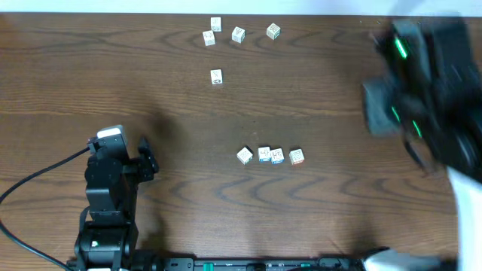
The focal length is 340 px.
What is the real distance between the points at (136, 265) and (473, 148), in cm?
61.1
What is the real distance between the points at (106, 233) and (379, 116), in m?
0.444
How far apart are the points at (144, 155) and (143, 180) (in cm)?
6.3
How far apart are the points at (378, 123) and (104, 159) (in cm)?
42.5
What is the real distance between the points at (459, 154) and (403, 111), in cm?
13.0
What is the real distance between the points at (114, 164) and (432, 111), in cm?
45.4
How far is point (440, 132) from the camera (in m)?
0.322
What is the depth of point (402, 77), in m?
0.377
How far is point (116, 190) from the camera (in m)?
0.541
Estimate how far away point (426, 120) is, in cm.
36.7
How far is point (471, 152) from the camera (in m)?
0.298
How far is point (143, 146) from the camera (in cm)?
66.6
